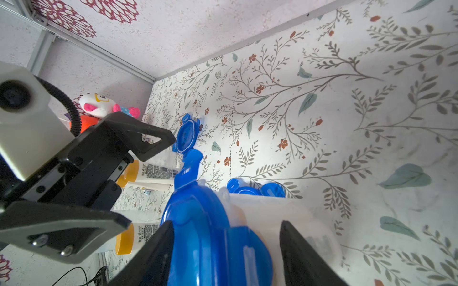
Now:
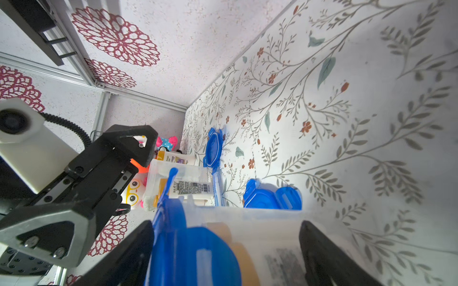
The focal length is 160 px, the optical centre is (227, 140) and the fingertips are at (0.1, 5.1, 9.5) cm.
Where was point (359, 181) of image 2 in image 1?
[315, 196]
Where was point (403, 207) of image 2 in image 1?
[338, 219]
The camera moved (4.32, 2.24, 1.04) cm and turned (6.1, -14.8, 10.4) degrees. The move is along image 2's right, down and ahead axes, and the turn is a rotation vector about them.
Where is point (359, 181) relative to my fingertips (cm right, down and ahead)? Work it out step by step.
In image 1: (315, 196)
Lens distortion: small
With the camera's turn undone = (315, 196) rotated by (-6.1, 14.8, -10.4) degrees = (400, 205)
Disparity in x = 400 - 359 = 41 px
Pixels from centre = 400 - 227 = 173 px
Depth = (focal length × move right - pixels from centre × move ahead) / disparity = (160 × 4.32 - 173 × 1.04) / 41 = (691.2 - 179.92) / 41 = 511.28 / 41 = 12.5 cm
Right of the camera ≈ 10.4 cm
Down from the camera ≈ 3.0 cm
Offset = (right, down, depth) - fingertips = (10.4, 3.0, 12.5) - (0.1, 5.1, 9.5) = (10.3, -2.1, 3.0) cm
Between the fingers? no
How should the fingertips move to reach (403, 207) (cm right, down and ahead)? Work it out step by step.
In image 1: (338, 219)
Lens distortion: small
With the camera's turn undone = (338, 219) rotated by (-6.1, 14.8, -10.4) degrees = (447, 235)
Disparity in x = 447 - 403 = 44 px
Pixels from centre = 447 - 227 = 220 px
Depth = (focal length × move right - pixels from centre × move ahead) / disparity = (160 × 4.32 - 220 × 1.04) / 44 = (691.2 - 228.8) / 44 = 462.4 / 44 = 10.5 cm
Right of the camera ≈ 11.6 cm
Down from the camera ≈ 4.1 cm
Offset = (right, down, depth) - fingertips = (11.6, 4.1, 10.5) - (0.1, 5.1, 9.5) = (11.5, -1.0, 1.0) cm
Between the fingers? no
